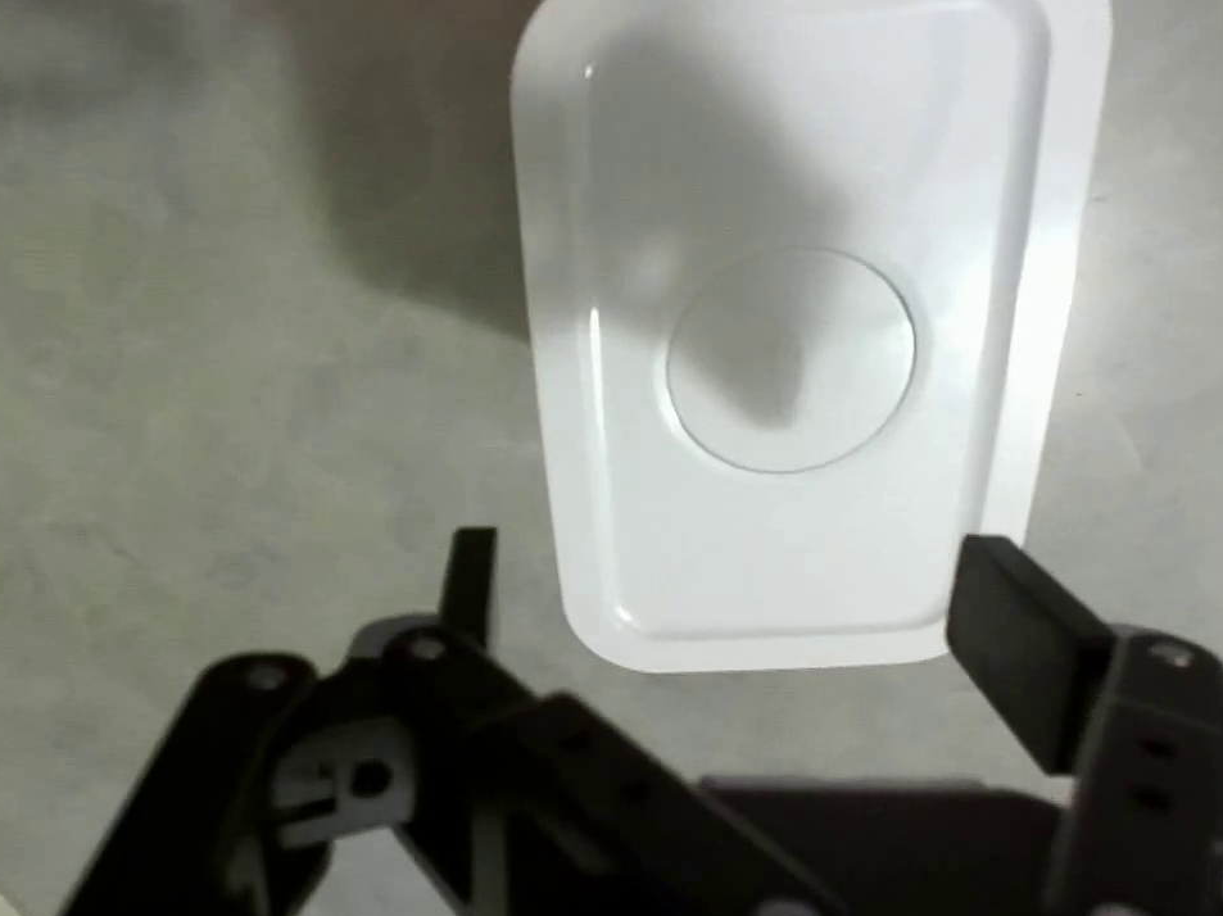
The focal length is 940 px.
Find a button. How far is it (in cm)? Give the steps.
Position in the image: (815, 371)
Edges: (667, 369), (913, 353)
Size in pixels = sqrt((913 - 667)**2 + (369 - 353)**2) = 247 px
True size ~ 5.1 cm
Distance from the camera = focal length * true size / size in pixels = 940 * 5.1 / 247 = 19.4 cm
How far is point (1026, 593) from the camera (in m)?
0.14
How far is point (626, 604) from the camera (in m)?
0.23
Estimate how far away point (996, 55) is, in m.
0.17
